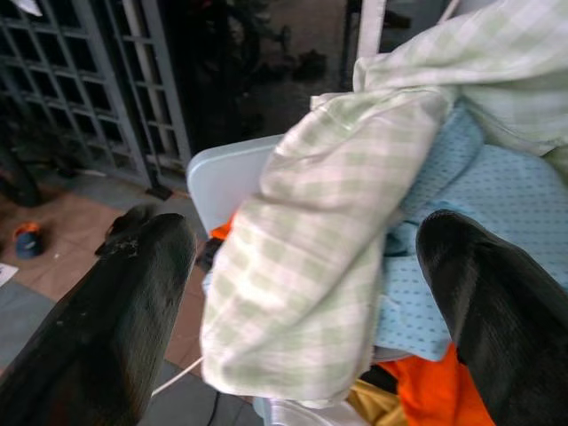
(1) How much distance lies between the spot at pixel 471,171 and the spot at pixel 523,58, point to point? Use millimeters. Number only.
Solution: 72
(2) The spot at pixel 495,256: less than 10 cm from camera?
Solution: yes
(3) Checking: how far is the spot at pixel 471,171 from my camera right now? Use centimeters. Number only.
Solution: 24.2
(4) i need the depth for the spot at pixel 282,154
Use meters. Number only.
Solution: 0.279
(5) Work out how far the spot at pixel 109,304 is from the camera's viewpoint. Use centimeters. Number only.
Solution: 6.1
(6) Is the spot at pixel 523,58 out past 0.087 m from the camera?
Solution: yes
